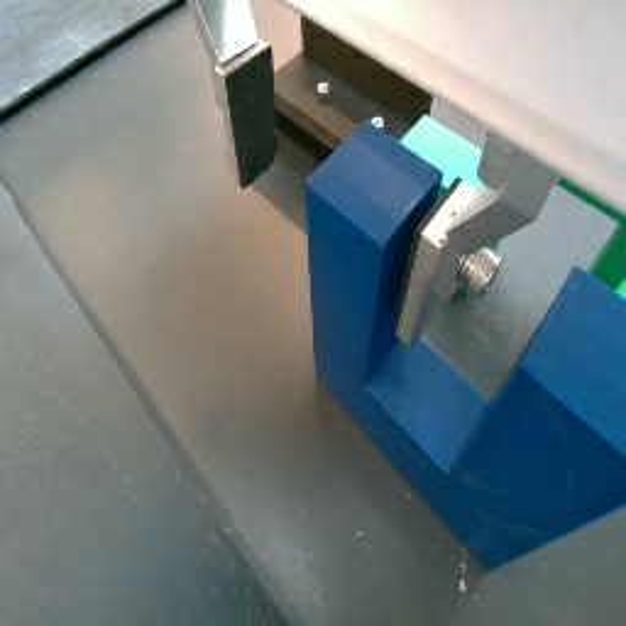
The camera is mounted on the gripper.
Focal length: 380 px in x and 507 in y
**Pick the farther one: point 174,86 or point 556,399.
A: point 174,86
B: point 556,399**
A: point 174,86

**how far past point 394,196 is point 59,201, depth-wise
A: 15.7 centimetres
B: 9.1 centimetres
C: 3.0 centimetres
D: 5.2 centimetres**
A: 15.7 centimetres

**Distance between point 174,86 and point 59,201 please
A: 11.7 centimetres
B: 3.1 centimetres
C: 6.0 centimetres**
A: 11.7 centimetres

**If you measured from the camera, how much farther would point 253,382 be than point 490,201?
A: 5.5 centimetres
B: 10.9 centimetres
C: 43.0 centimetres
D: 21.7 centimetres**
B: 10.9 centimetres

